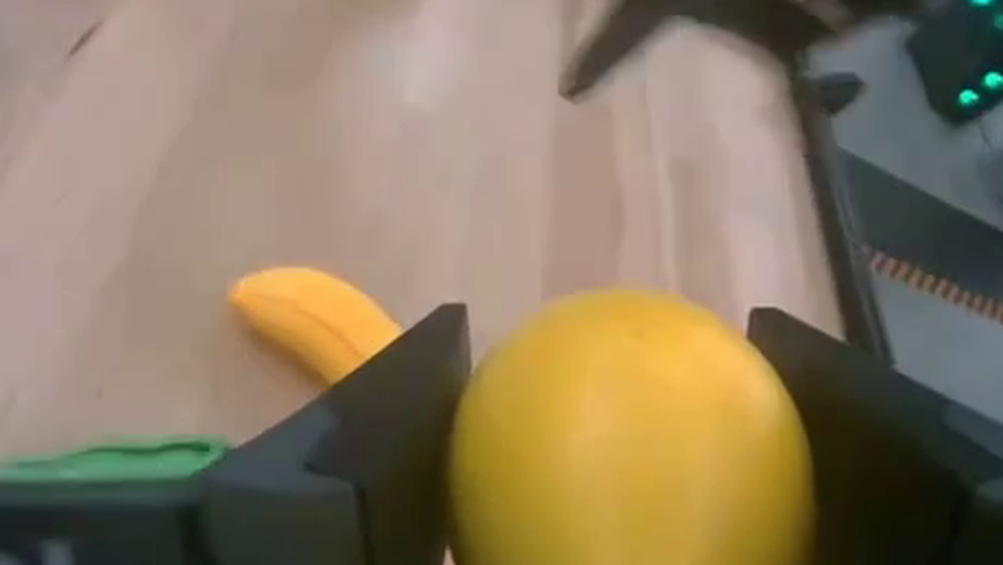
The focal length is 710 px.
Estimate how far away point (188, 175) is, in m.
0.312
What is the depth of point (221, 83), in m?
0.344
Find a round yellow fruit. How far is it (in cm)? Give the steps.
Location: (631, 461)
Opposite edges: (452, 458), (810, 458)
Size in pixels = 810 - 452 = 358 px
True size ≈ 4.1 cm
Distance = focal length * true size / size in pixels = 710 * 4.1 / 358 = 8.1 cm
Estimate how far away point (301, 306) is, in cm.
27.7
